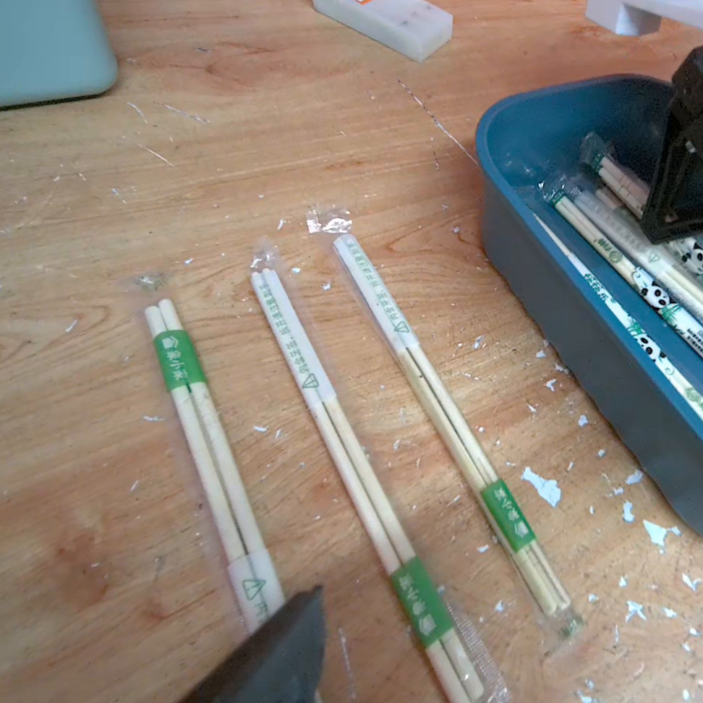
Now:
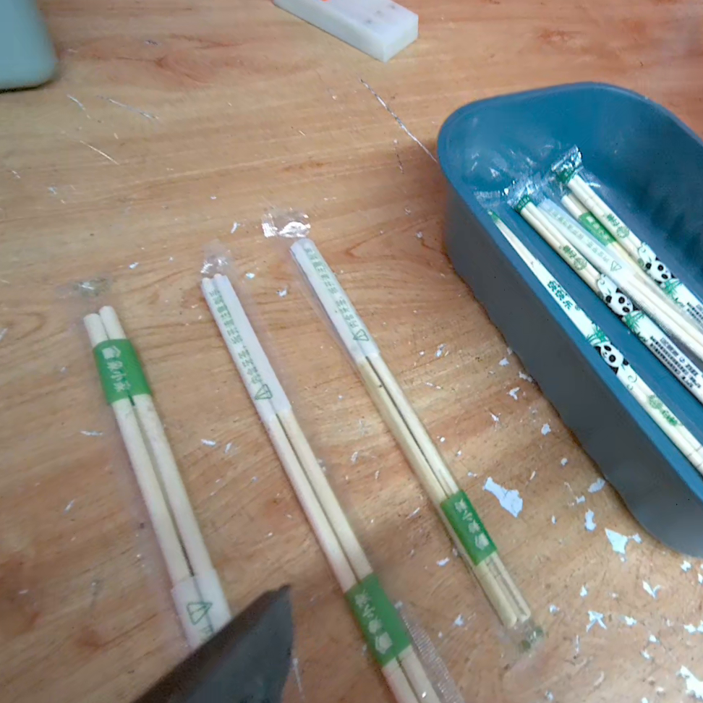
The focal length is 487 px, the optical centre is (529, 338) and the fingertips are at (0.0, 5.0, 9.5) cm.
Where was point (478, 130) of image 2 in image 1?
[512, 126]
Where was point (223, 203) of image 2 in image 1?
[270, 201]
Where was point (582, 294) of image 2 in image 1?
[617, 287]
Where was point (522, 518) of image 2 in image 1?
[560, 508]
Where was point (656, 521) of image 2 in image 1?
[695, 514]
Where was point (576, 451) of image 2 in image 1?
[614, 443]
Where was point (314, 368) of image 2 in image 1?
[358, 359]
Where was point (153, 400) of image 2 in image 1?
[208, 388]
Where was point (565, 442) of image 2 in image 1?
[603, 433]
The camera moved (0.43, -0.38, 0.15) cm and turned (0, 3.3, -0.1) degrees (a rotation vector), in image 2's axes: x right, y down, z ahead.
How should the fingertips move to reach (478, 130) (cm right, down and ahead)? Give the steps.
In image 1: (512, 126)
Lens distortion: small
With the camera's turn undone = (512, 126) rotated by (0, -3.3, 0.1) degrees = (484, 125)
Shift in x = 484 − 478 = 6 px, too small to triangulate
Estimated depth ≈ 26.0 cm
Right of the camera ≈ -2.7 cm
Down from the camera ≈ -10.4 cm
From the fingertips = (right, down, depth) − fingertips = (-2.7, -10.4, 26.0) − (0.0, 5.0, 9.5) = (-2.7, -15.4, 16.5) cm
Between the fingers? no
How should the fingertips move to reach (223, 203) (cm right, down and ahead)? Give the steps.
In image 1: (270, 201)
Lens distortion: small
With the camera's turn undone = (270, 201) rotated by (0, -3.3, 0.1) degrees = (233, 196)
Shift in x = 233 − 223 = 10 px
Pixels from centre = 233 − 529 = -296 px
Depth = (focal length × move right − pixels from centre × move ahead) / shift = (487 × 0.43 − (-296) × 0.15) / 10 = (209.41 − (-44.4)) / 10 = 253.81 / 10 = 25.4 cm
Right of the camera ≈ -16.1 cm
Down from the camera ≈ -6.6 cm
From the fingertips = (right, down, depth) − fingertips = (-16.1, -6.6, 25.4) − (0.0, 5.0, 9.5) = (-16.1, -11.6, 15.9) cm
Between the fingers? no
